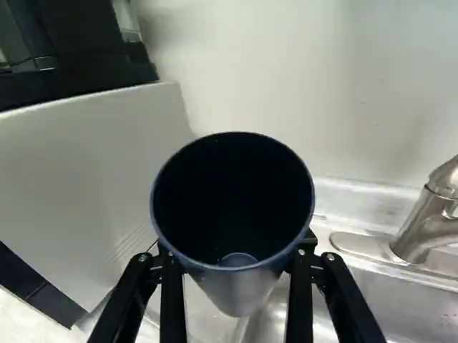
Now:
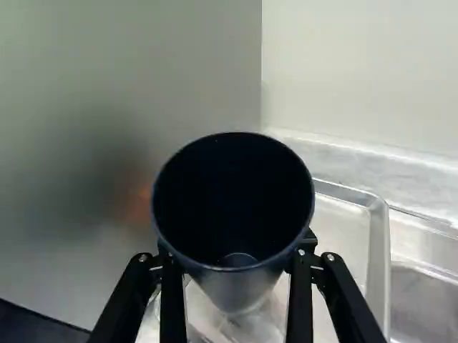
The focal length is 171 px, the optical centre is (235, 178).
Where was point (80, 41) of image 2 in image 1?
[72, 145]
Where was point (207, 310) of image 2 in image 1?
hidden
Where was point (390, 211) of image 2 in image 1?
hidden
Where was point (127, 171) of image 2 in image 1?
[94, 200]
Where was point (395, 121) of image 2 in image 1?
hidden
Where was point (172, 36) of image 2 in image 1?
[119, 130]
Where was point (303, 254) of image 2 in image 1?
on the gripper
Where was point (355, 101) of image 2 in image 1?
hidden
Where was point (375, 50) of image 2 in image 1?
[255, 115]
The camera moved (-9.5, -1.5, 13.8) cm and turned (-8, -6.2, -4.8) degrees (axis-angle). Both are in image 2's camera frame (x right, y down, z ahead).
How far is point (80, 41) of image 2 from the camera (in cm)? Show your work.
In image 1: (72, 145)
Lens distortion: too large to triangulate
Depth by eye ≈ 8.9 cm
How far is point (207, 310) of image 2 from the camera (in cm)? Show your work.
In image 1: hidden, so can't triangulate
Depth by eye ≈ 21.3 cm
